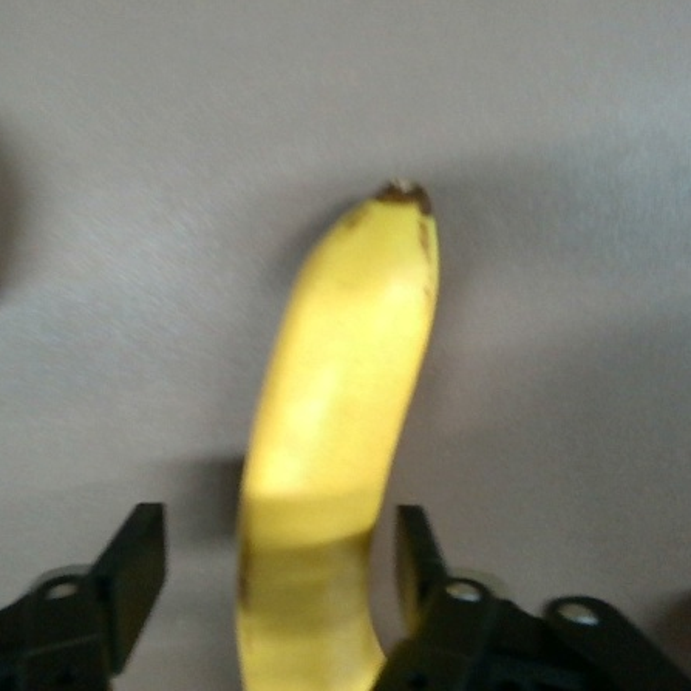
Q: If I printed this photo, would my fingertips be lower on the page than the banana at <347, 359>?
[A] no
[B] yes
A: B
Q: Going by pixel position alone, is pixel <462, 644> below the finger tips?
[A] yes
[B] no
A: A
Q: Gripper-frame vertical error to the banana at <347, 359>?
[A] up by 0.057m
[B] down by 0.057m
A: A
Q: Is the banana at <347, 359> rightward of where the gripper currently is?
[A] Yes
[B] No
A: A
